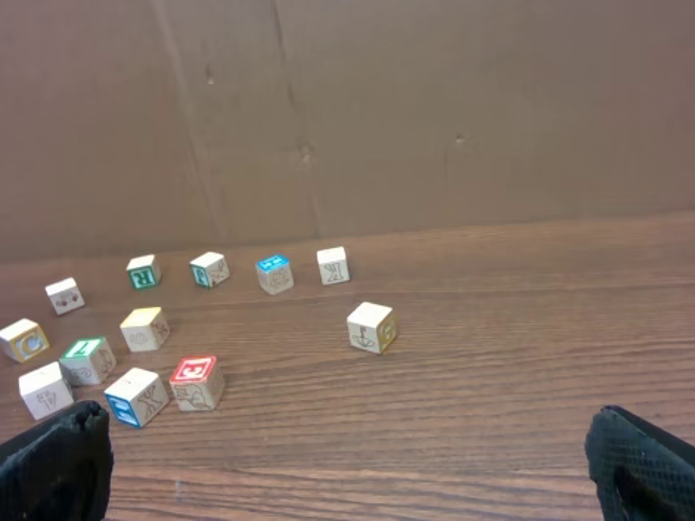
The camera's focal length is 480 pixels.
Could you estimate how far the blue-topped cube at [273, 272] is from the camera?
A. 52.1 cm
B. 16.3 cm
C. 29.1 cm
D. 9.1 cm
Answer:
A. 52.1 cm
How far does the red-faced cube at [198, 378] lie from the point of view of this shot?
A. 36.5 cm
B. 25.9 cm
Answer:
A. 36.5 cm
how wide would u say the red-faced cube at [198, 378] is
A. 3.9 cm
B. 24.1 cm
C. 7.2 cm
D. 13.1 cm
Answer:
A. 3.9 cm
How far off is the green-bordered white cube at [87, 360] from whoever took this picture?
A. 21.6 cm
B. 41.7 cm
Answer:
B. 41.7 cm
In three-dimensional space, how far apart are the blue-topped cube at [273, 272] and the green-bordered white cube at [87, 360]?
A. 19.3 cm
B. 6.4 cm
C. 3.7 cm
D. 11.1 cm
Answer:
A. 19.3 cm
